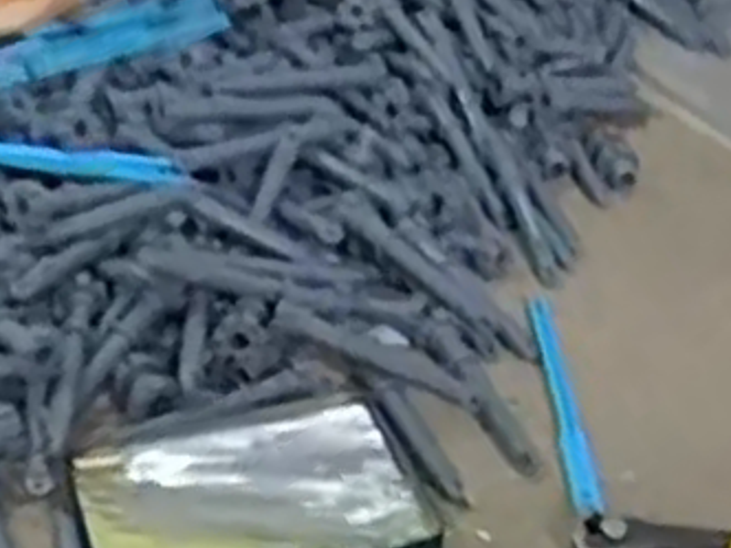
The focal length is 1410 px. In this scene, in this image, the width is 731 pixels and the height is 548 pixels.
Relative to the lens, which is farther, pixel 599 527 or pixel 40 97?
pixel 40 97

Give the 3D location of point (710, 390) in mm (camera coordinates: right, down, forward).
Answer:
(158, 54, 636)

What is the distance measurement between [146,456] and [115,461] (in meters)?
0.012

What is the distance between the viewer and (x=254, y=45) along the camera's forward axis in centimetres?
77.5

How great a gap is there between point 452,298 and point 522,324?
35 mm

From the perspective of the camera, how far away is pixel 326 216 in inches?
26.05

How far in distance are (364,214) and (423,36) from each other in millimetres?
164

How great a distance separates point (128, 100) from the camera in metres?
0.699

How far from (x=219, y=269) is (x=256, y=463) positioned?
0.095m

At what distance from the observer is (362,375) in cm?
61.6

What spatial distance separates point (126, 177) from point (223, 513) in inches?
7.55

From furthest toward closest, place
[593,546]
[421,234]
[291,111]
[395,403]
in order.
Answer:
[291,111], [421,234], [395,403], [593,546]

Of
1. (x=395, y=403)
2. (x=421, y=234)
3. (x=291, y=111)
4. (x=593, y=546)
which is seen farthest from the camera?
(x=291, y=111)

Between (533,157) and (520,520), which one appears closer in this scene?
(520,520)

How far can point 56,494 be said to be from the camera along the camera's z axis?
558 millimetres

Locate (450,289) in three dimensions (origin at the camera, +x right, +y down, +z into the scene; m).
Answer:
(0.040, 0.007, 0.656)

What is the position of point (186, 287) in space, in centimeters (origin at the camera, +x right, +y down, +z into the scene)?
(-7.7, 0.6, 61.8)

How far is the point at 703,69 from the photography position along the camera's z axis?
0.876m

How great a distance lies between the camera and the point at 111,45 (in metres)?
0.725

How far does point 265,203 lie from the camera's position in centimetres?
68.8

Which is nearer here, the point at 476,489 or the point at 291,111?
the point at 476,489

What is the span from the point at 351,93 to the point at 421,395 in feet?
0.720

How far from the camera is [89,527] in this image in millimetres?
549
